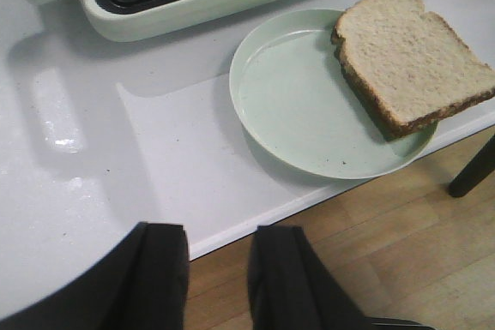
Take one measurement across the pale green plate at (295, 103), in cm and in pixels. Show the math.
Physical size ≈ 17.3 cm
Edge pixels: (257, 28), (380, 174)
Size in the image = √((380 − 257)² + (174 − 28)²) = 191 px
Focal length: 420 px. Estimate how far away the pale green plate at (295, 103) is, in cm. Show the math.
Depth = focal length × physical size ÷ size in the image = 420 × 17.3 ÷ 191 = 38.0 cm
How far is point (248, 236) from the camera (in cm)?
33.7
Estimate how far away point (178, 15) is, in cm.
36.3
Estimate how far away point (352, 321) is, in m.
0.078
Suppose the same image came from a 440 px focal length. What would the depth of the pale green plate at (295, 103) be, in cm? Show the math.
Depth = focal length × physical size ÷ size in the image = 440 × 17.3 ÷ 191 = 39.9 cm
